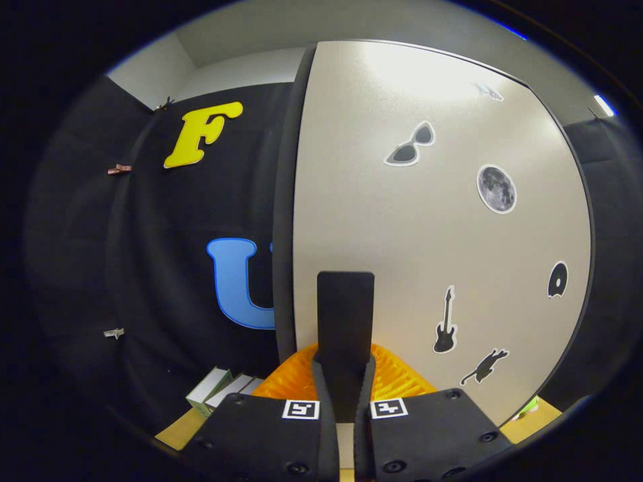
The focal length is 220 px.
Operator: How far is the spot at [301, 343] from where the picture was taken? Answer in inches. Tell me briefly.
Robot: Approximately 5.3 in.
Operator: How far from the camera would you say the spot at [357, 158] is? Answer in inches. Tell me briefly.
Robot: Looks like 5.6 in.
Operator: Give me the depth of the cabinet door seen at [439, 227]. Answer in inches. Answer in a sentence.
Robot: It's about 5.3 in away.
